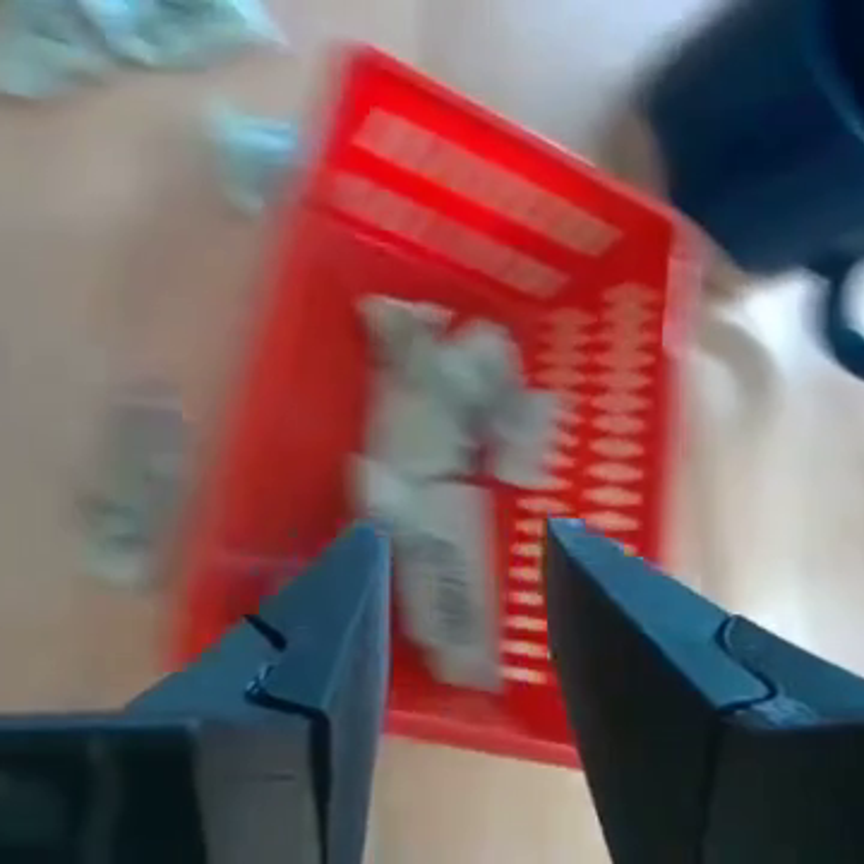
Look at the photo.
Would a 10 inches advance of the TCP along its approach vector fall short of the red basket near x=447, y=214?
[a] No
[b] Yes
[a]
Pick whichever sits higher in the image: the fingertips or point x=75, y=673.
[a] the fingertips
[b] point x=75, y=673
[a]
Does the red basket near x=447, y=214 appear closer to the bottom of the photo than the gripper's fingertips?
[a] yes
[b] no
[b]
